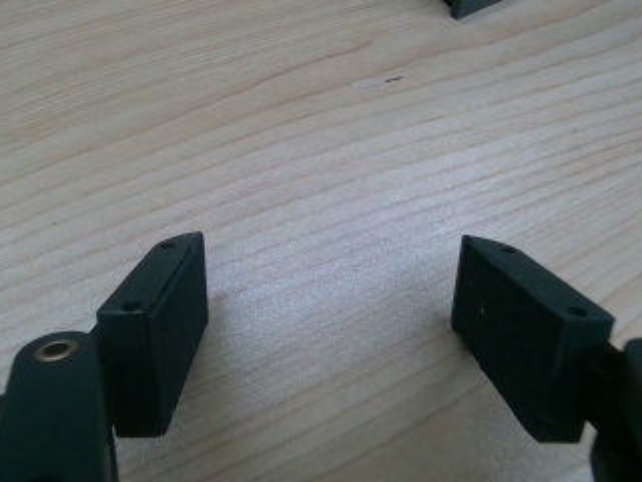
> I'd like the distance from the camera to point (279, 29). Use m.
0.167 meters
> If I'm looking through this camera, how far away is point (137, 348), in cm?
6.4 centimeters
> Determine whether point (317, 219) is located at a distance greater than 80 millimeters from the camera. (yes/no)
yes
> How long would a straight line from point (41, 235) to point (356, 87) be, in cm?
11.1 centimeters
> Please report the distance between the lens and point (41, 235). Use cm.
11.8 centimeters
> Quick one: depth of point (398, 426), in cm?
10.0 centimeters
